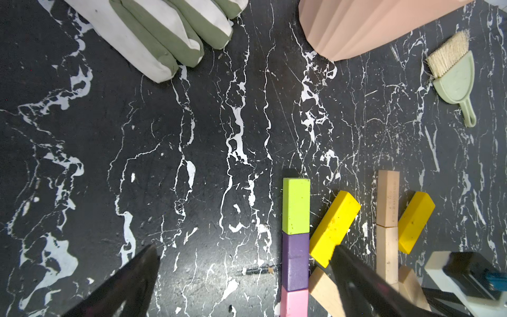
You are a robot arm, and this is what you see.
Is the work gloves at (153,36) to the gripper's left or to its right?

The work gloves at (153,36)? left.

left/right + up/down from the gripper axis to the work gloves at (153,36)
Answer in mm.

Move 94 millimeters left and 107 millimeters up.

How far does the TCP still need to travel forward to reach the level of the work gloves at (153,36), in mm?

Around 145 millimeters forward.

